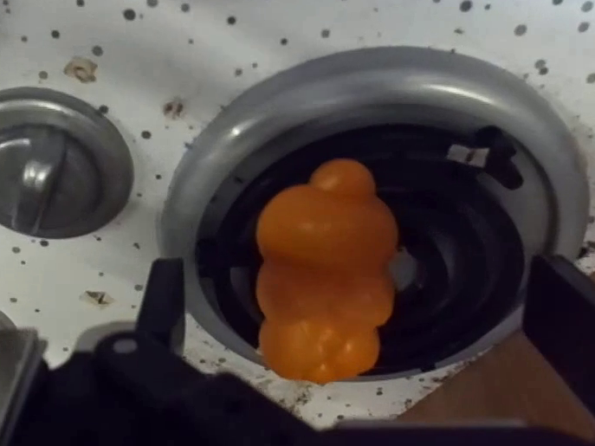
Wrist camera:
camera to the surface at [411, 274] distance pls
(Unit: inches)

The camera is 8.2 inches from the surface at [411, 274].

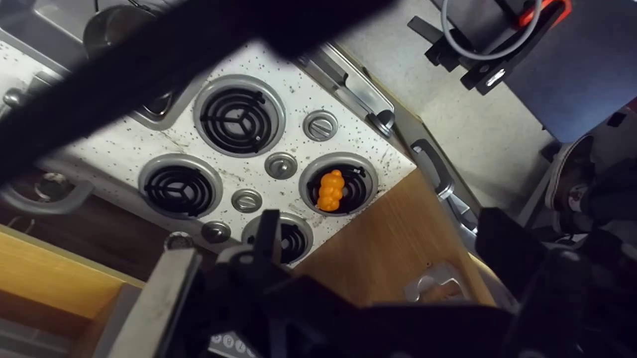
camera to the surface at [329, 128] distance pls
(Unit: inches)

The camera is 21.9 inches from the surface at [329, 128].

